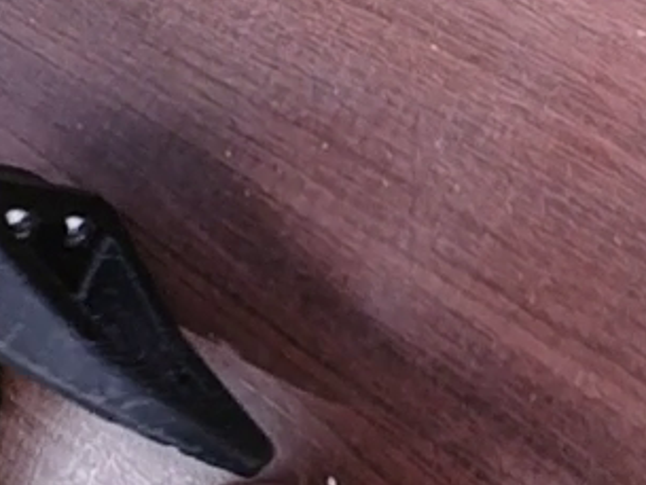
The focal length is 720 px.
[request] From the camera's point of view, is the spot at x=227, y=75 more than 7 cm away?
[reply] yep
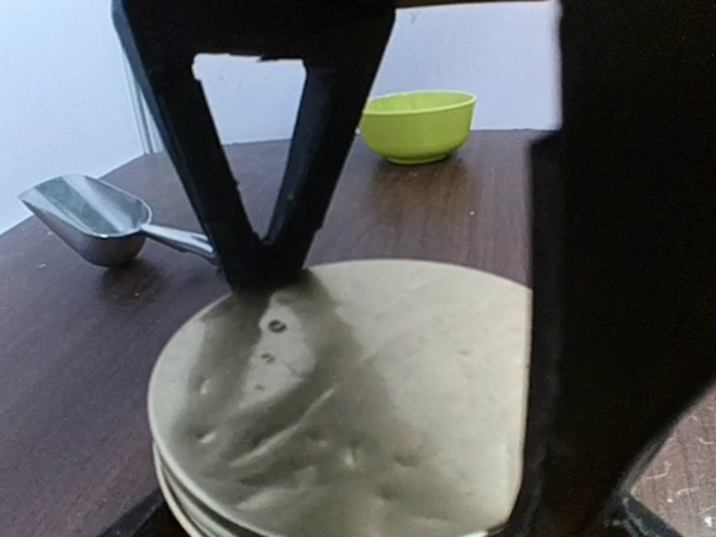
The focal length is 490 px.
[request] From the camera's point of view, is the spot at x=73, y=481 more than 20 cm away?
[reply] nope
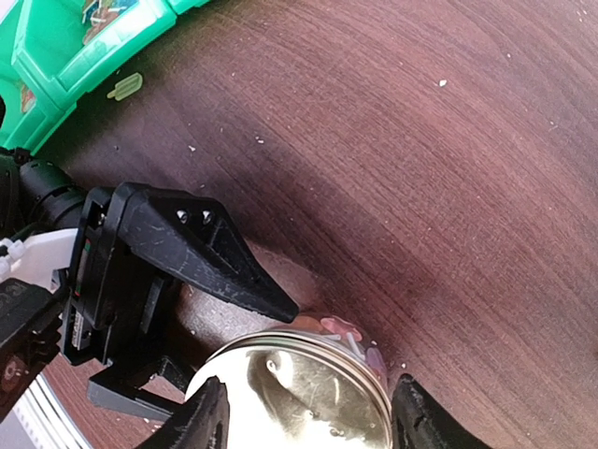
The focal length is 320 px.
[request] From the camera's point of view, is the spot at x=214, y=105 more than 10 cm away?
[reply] yep
